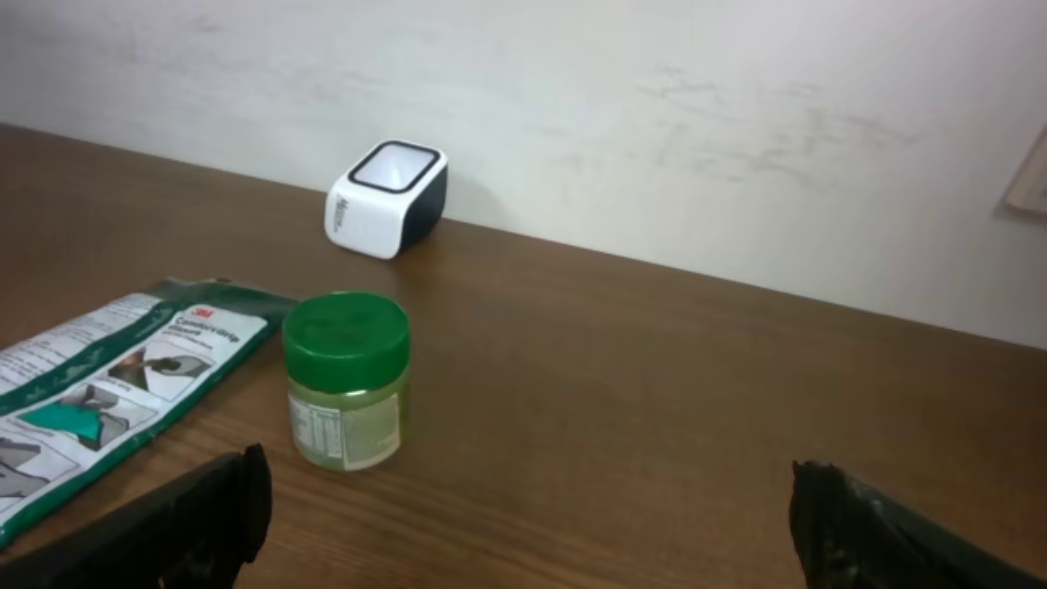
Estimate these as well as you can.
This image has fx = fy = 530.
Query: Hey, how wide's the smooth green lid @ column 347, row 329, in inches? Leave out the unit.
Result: 2.4
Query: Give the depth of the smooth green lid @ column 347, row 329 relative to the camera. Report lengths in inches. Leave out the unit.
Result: 11.0
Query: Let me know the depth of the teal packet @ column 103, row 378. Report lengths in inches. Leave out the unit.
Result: 12.4
